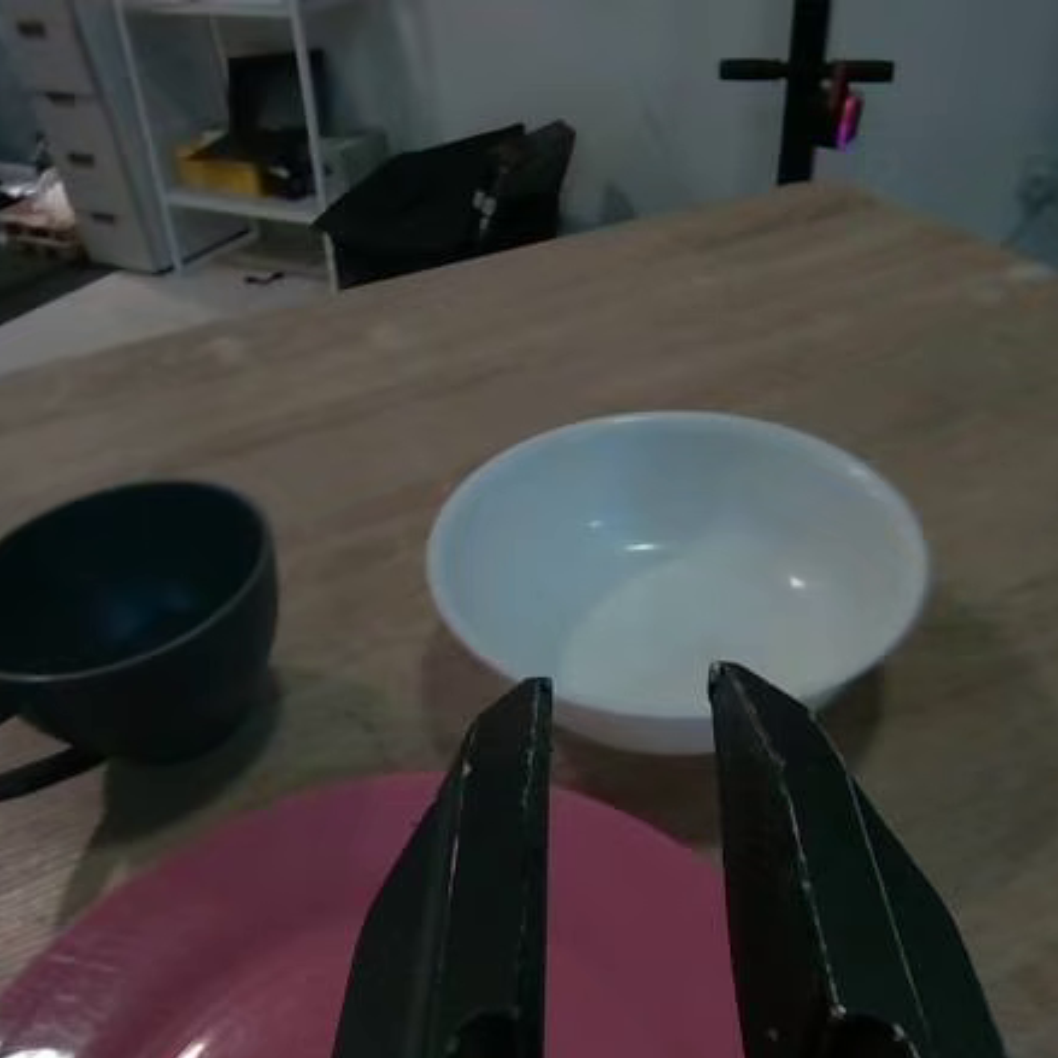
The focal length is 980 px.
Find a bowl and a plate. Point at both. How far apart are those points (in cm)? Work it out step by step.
Bowl: at (620, 553), depth ≈ 36.4 cm
Plate: at (169, 1025), depth ≈ 23.8 cm
Gap across the image ≈ 16.9 cm
Depth gap = 36.4 − 23.8 = 12.6 cm
Total distance = √(gap across the image² + depth gap²) = √(16.9² + 12.6²) = 21.1 cm
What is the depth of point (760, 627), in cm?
34.3
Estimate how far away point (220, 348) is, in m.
0.557
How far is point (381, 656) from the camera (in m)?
0.349
